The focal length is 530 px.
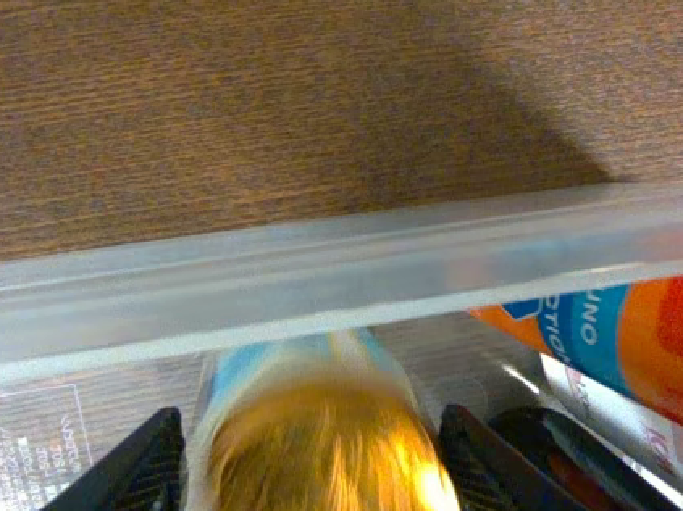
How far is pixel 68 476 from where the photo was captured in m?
0.142

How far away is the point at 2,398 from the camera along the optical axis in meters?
0.136

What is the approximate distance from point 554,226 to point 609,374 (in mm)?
71

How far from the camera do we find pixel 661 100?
15.0 centimetres

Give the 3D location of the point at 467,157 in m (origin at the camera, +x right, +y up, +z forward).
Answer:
(0.034, 0.027, 0.144)

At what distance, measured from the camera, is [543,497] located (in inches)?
2.49

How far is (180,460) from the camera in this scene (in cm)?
8.9

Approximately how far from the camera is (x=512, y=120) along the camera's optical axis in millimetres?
145

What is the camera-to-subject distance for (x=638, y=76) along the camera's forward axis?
148mm

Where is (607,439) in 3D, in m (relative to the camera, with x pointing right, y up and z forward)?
(0.065, -0.045, 0.131)

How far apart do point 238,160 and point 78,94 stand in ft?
0.140

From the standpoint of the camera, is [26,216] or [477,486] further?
[26,216]

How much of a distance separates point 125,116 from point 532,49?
10.8cm

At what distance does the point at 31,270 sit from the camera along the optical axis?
0.426 feet

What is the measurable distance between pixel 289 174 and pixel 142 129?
0.128 feet

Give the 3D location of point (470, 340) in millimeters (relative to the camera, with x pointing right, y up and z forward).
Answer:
(37, -25, 153)

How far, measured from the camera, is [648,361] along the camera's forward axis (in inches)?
2.76

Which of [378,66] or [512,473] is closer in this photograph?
[512,473]

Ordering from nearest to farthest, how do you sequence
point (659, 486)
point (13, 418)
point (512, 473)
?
point (512, 473) < point (659, 486) < point (13, 418)

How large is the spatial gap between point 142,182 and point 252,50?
44 mm

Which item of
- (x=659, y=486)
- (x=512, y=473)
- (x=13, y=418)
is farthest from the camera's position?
(x=13, y=418)

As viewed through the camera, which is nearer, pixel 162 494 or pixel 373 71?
pixel 162 494

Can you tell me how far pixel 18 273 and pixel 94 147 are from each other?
0.038 m
